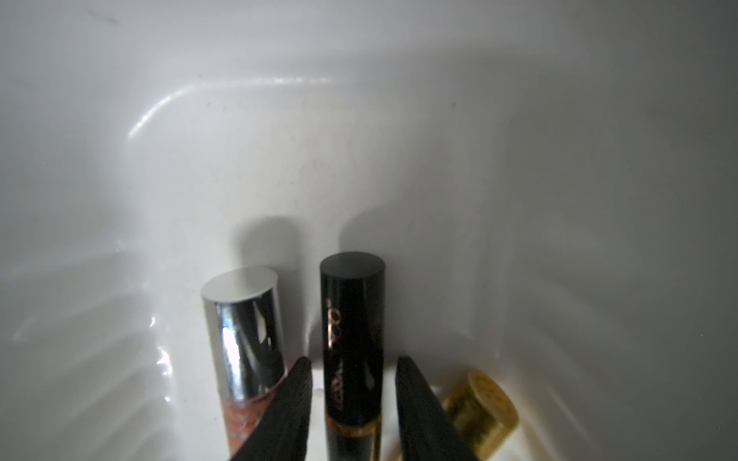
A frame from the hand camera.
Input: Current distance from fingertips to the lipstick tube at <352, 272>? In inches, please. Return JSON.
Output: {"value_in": 1.7}
